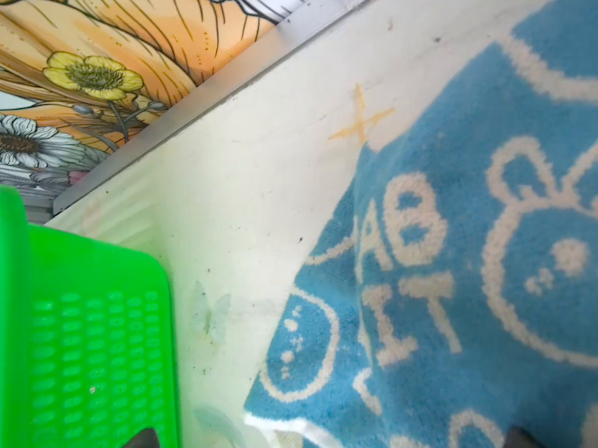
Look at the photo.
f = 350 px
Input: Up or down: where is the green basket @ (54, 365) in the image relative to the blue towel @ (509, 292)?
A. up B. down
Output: B
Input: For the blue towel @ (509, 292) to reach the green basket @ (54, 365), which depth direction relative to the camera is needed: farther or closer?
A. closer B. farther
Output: B
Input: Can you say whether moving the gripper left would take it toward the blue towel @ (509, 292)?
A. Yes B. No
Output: B
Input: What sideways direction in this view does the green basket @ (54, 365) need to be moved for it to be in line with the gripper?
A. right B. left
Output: A
